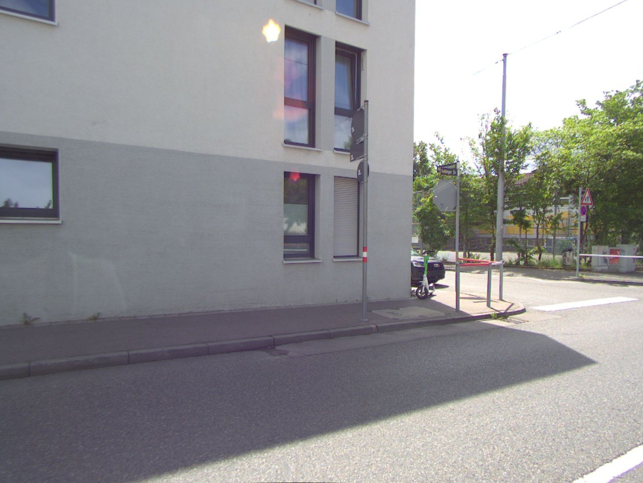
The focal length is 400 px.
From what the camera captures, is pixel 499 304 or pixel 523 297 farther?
pixel 523 297

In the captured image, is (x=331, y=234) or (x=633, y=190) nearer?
(x=331, y=234)

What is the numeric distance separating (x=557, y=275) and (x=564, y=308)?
29.7 feet

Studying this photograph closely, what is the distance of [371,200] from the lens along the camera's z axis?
9.39 metres

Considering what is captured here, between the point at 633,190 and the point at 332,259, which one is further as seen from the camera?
the point at 633,190

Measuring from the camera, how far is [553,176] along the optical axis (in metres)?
21.4

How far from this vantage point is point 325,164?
861 cm

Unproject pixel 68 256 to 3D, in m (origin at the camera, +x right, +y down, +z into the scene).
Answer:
(-3.94, 0.23, 5.96)

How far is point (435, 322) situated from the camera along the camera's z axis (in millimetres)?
7708

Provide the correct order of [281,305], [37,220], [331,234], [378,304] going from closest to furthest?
[37,220] → [281,305] → [378,304] → [331,234]

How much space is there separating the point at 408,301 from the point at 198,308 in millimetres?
4727

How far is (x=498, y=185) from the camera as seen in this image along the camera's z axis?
21862 mm

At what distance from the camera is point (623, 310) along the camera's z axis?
9663 millimetres

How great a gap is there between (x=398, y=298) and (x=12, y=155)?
7939mm

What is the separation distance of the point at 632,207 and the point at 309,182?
21380 mm

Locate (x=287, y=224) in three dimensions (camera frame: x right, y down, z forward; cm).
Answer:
(-74, -36, 847)

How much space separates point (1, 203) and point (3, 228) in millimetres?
451

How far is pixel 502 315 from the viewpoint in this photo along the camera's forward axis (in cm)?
875

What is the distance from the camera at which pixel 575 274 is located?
57.2 feet

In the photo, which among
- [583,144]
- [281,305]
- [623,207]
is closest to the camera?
[281,305]

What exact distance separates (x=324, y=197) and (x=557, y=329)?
5.04 m

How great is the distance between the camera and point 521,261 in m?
22.0

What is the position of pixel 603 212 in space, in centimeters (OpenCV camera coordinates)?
(1531, -152, 2242)
